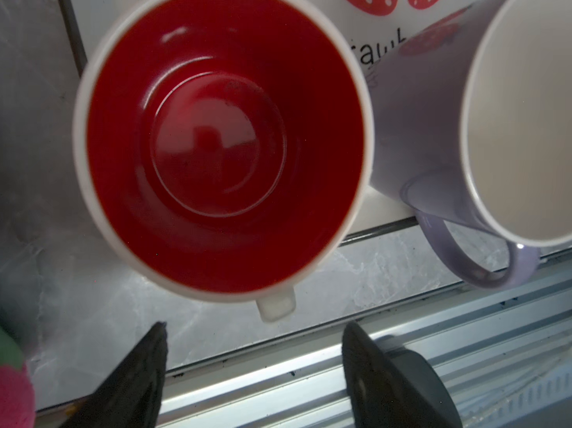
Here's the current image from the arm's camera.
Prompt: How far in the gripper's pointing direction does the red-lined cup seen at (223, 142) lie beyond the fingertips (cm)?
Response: Approximately 7.9 cm.

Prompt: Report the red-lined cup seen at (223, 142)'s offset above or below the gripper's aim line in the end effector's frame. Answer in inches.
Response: It's 1.8 in up in the gripper's frame.

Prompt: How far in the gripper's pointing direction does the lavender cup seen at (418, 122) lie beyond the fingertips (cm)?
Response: Approximately 3.5 cm.

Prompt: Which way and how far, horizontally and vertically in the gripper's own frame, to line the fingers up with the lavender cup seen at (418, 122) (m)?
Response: The gripper should go 0.061 m right and 0.065 m up.

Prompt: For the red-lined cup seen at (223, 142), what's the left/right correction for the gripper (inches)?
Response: About 0.6 in left, I think.

